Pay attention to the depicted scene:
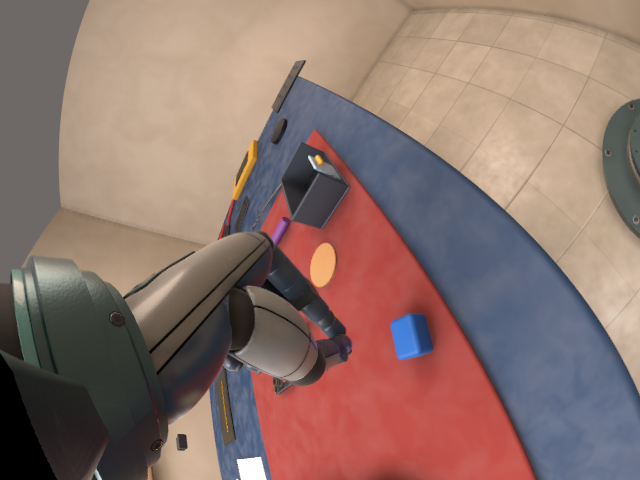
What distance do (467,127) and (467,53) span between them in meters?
0.56

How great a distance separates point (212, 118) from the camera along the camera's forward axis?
70.62 inches

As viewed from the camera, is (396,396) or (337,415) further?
(337,415)

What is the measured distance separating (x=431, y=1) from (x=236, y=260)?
2286 mm

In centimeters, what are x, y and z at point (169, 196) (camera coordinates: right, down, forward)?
(-145.8, -42.1, 212.5)

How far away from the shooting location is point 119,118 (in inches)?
58.37

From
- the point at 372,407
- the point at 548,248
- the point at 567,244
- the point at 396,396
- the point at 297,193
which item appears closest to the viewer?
the point at 396,396

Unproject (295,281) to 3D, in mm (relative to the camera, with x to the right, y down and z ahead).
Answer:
(-14, 24, 142)

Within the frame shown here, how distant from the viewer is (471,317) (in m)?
0.19

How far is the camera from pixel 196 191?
2188 millimetres

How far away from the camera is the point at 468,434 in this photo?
144 mm

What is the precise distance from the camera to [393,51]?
5.332 ft

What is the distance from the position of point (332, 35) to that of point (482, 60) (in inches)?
47.76

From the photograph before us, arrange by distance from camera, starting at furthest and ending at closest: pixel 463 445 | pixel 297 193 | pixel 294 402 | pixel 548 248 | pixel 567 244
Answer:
1. pixel 548 248
2. pixel 567 244
3. pixel 297 193
4. pixel 294 402
5. pixel 463 445

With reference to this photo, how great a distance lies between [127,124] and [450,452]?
2529mm

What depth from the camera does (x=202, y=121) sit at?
5.847ft

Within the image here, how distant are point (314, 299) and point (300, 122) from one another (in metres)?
0.66

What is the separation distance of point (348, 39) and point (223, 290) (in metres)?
2.28

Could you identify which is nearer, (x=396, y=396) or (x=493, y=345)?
(x=493, y=345)

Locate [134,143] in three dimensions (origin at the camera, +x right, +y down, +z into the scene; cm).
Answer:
(-162.0, -84.3, 167.8)

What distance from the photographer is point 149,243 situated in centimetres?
218.3

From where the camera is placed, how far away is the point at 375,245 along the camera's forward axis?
0.31 metres
